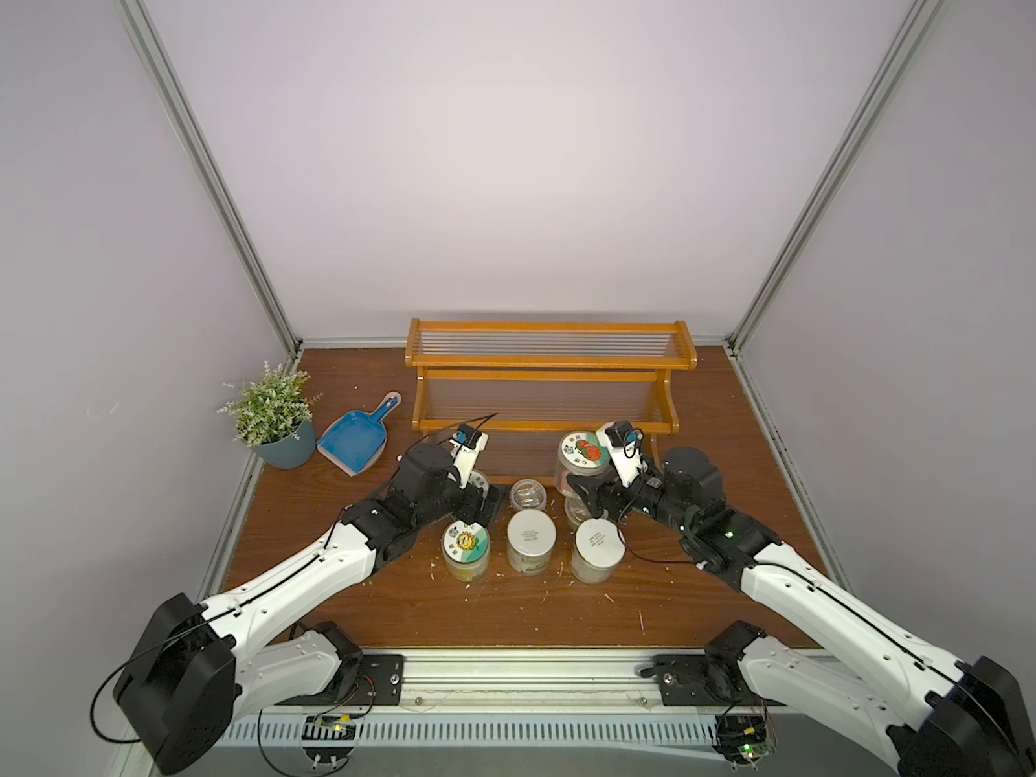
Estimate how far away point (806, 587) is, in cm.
50.0
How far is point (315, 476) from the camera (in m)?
0.997
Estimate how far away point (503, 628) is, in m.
0.799
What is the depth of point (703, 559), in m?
0.575
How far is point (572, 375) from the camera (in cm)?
97.5
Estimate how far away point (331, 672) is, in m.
0.633
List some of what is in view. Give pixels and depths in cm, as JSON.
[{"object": "small clear tub red contents", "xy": [526, 493], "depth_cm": 89.4}, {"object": "wooden three-tier shelf", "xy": [502, 380], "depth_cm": 95.9}, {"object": "blue plastic dustpan", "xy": [354, 440], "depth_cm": 104.8}, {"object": "artificial green plant", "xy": [270, 406], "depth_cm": 89.0}, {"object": "teal plant pot", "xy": [292, 451], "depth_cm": 91.5}]
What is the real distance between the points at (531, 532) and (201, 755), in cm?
51.3
